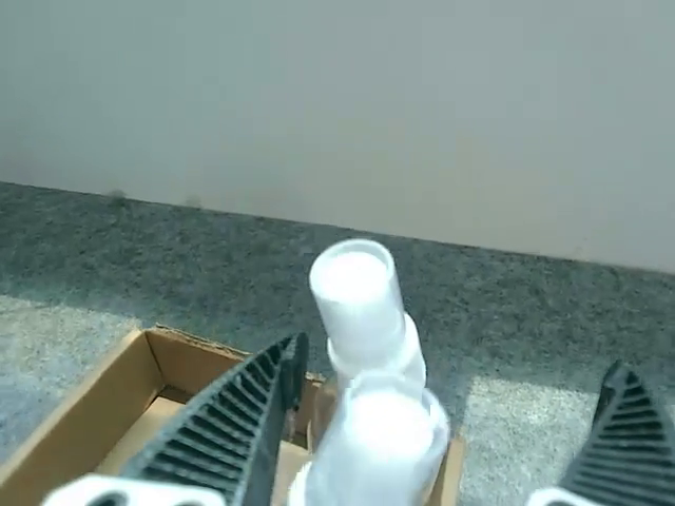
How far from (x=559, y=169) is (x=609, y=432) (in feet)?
0.779

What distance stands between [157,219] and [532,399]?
10.83 inches

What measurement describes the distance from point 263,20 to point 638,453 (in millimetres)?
273

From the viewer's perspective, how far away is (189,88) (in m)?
0.306

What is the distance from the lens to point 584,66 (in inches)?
10.08

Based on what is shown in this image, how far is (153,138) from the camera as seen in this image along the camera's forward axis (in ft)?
1.097

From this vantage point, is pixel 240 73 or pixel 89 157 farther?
pixel 89 157

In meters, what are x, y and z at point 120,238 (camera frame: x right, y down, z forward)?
(-0.159, -0.010, 0.332)

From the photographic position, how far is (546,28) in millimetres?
249

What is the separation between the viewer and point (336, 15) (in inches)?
10.39

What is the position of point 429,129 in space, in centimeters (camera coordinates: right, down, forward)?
(4.9, -7.7, 29.3)

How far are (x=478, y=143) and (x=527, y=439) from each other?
0.169 m

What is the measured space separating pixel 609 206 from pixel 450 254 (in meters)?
0.102

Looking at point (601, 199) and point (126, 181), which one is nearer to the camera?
point (601, 199)

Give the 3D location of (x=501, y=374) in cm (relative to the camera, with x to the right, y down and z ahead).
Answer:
(8.2, 6.5, 25.6)

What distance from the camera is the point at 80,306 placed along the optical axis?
283 millimetres

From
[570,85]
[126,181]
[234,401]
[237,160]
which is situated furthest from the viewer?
[126,181]

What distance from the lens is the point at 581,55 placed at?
25.3 cm

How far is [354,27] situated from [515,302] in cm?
18.8

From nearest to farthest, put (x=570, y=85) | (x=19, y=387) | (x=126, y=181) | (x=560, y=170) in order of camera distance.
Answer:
(x=19, y=387), (x=570, y=85), (x=560, y=170), (x=126, y=181)

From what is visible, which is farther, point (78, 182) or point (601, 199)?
point (78, 182)

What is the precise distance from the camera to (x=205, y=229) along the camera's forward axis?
343 millimetres

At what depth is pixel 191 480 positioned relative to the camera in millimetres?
78
